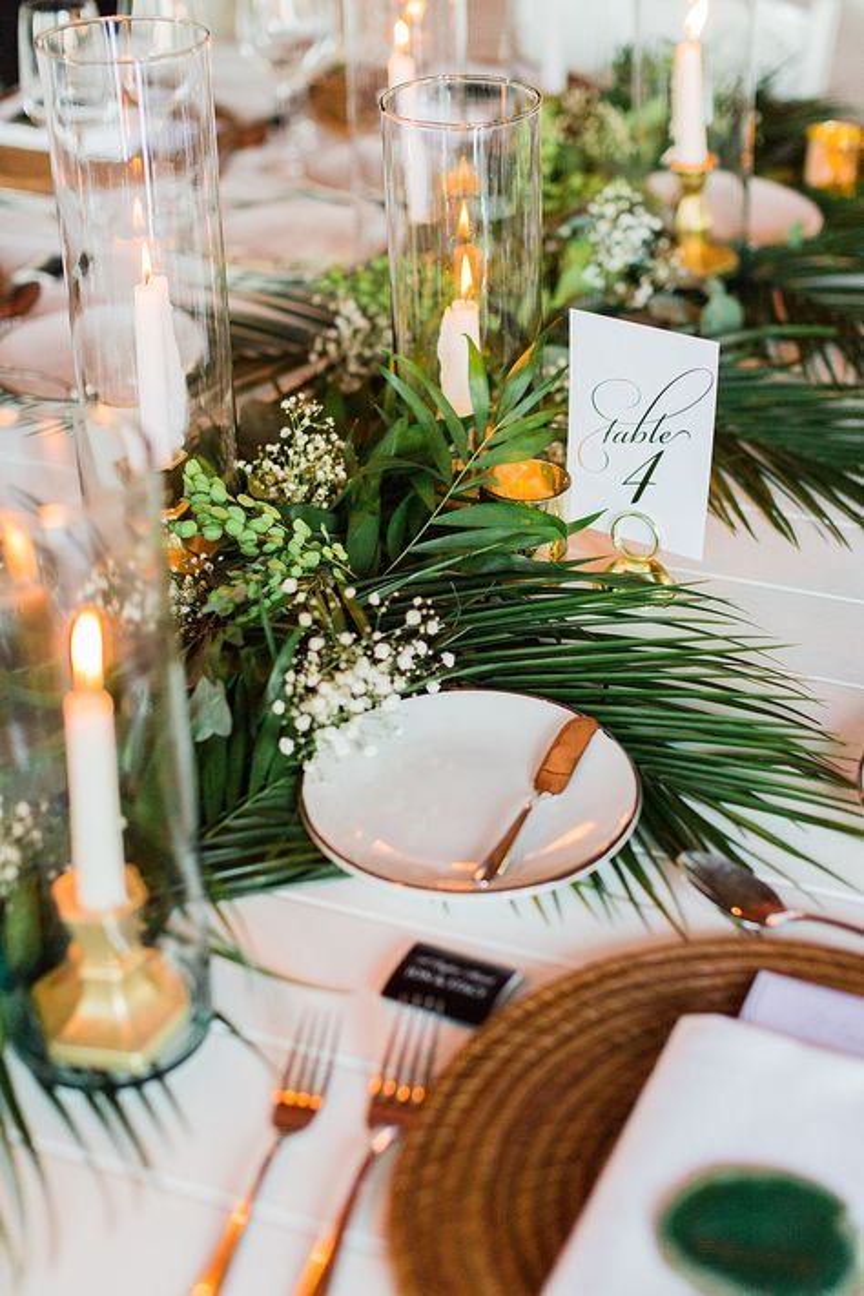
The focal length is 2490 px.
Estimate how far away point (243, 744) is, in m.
1.269
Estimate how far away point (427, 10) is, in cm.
190.9
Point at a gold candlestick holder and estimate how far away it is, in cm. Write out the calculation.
Location: (108, 988)
Opposite edges: (72, 870), (117, 1070)
Size in the image = √((117 - 72)² + (1070 - 870)²) = 205 px
Actual size ≈ 8.9 cm
Distance from the camera = focal length · actual size / size in the image = 2490 · 8.9 / 205 = 108.1 cm
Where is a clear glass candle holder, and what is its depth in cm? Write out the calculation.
Location: (141, 237)
Opposite edges: (119, 19), (163, 467)
Size in the image = √((163 - 119)² + (467 - 19)²) = 450 px
Actual size ≈ 26.4 cm
Distance from the camera = focal length · actual size / size in the image = 2490 · 26.4 / 450 = 146.1 cm
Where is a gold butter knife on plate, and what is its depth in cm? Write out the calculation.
Location: (542, 788)
Opposite edges: (480, 886), (589, 717)
Size in the image = √((589 - 480)² + (886 - 717)²) = 201 px
Actual size ≈ 10.0 cm
Distance from the camera = focal length · actual size / size in the image = 2490 · 10.0 / 201 = 123.9 cm
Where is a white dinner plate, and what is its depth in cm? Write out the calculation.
Location: (469, 795)
Opposite edges: (301, 802), (640, 792)
Size in the image = √((640 - 301)² + (802 - 792)²) = 339 px
Actual size ≈ 16.6 cm
Distance from the camera = focal length · actual size / size in the image = 2490 · 16.6 / 339 = 121.9 cm
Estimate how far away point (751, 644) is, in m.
1.395
